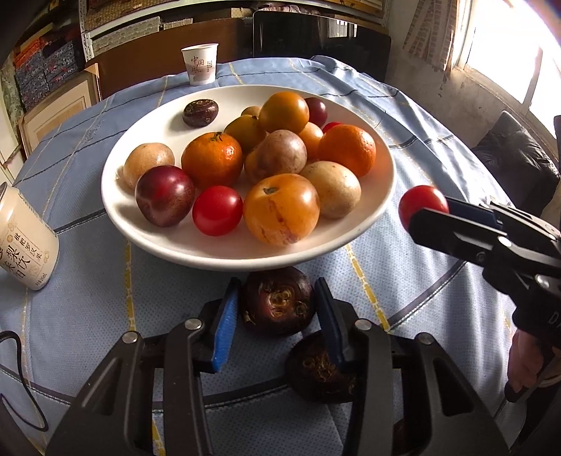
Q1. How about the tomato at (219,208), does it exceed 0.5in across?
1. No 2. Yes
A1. 2

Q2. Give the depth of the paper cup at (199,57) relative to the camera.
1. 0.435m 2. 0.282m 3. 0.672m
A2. 2

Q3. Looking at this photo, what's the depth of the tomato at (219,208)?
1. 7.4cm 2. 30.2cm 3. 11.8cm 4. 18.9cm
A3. 3

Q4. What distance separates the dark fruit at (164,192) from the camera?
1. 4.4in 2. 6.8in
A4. 1

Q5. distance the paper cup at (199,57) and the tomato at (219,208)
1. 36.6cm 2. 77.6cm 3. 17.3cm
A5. 1

